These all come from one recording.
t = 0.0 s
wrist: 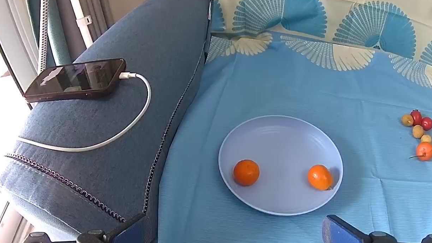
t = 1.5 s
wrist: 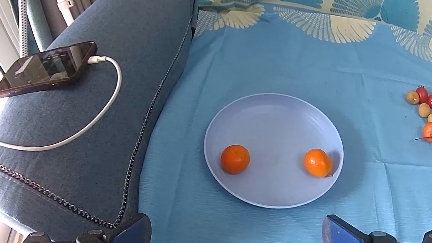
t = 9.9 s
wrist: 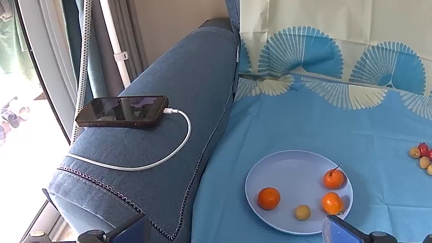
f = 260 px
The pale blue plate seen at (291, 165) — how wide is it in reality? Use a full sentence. Measured across, the pale blue plate seen at (291, 165) comes to 20.1 centimetres.
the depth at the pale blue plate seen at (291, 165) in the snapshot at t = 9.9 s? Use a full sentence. The image puts the pale blue plate seen at (291, 165) in the snapshot at t = 9.9 s at a depth of 52.6 centimetres.
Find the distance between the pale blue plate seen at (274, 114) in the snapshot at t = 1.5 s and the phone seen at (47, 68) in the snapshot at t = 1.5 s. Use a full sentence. The distance from the pale blue plate seen at (274, 114) in the snapshot at t = 1.5 s to the phone seen at (47, 68) in the snapshot at t = 1.5 s is 34.3 centimetres.
